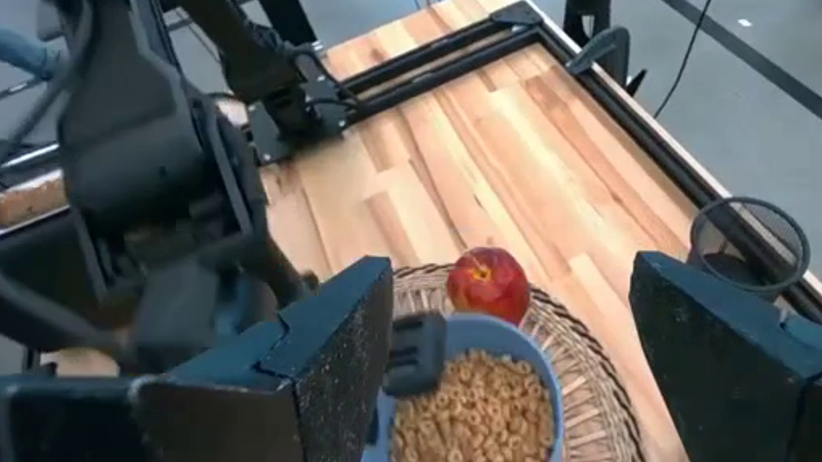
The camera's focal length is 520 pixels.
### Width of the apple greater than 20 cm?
No.

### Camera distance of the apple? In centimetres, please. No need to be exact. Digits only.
46

